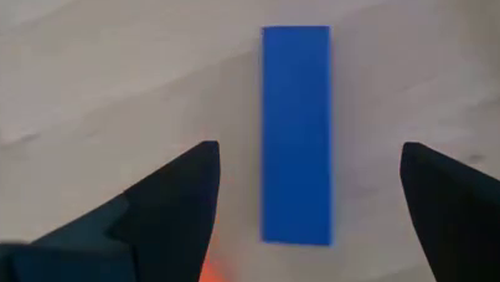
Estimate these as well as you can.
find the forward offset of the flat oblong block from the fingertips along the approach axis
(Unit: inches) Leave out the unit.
0.7
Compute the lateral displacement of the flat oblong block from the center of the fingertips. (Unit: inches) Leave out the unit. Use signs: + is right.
-0.2
